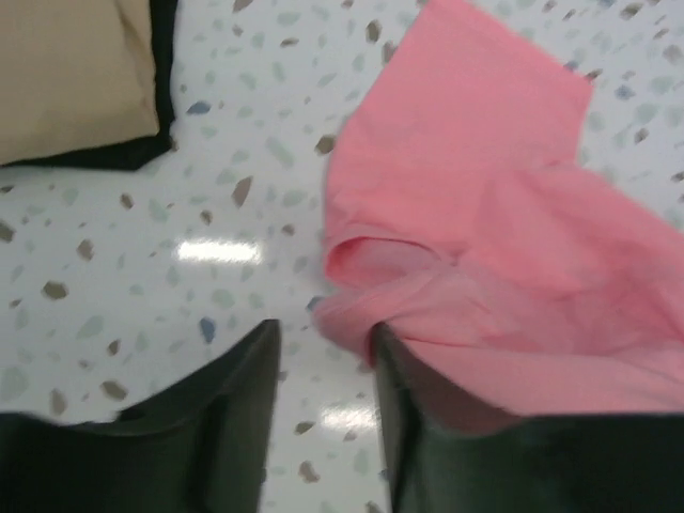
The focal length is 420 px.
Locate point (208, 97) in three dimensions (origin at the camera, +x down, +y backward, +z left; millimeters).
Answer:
(-137, -349, 118)

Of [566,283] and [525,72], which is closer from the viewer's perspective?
[566,283]

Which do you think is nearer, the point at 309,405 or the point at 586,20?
the point at 309,405

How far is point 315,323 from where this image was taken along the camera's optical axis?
337 millimetres

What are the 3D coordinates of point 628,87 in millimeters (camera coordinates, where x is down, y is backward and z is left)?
(-161, -383, -260)

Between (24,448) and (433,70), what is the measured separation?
0.392m

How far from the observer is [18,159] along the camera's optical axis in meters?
0.297

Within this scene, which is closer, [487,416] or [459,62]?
[487,416]

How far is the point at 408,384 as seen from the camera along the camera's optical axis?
0.289ft

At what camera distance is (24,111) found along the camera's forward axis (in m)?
0.278

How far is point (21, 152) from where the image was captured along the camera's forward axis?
291 millimetres

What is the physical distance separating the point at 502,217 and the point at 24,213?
384mm

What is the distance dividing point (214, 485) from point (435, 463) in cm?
4.2

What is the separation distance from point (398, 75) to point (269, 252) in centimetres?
19.1

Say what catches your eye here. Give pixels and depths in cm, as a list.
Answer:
- tan shirt [64,75]: 28.1 cm
- dark cloth [161,119]: 32.9 cm

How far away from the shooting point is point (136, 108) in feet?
0.956

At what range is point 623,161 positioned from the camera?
0.376m

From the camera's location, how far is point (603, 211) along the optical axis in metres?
0.326
